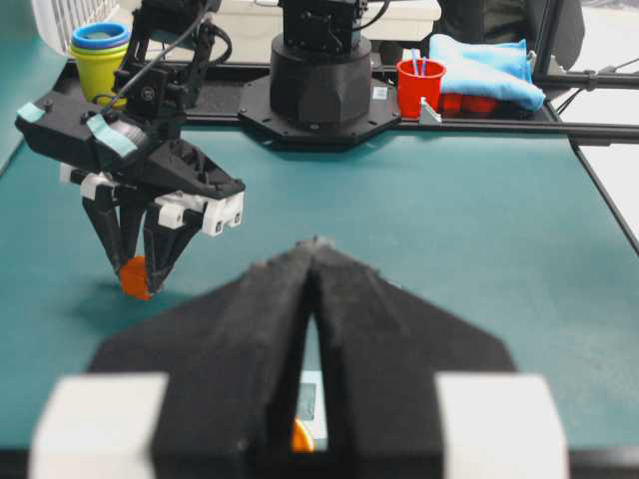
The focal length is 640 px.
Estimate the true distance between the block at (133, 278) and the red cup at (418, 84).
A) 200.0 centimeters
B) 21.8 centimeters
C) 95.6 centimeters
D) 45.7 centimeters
D
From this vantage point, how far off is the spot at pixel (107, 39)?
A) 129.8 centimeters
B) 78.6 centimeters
B
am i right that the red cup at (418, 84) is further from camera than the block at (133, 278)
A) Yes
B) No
A
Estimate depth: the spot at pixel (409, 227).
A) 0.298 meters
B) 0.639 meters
B
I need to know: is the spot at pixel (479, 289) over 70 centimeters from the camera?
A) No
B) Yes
A
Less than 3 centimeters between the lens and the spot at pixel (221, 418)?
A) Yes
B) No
B
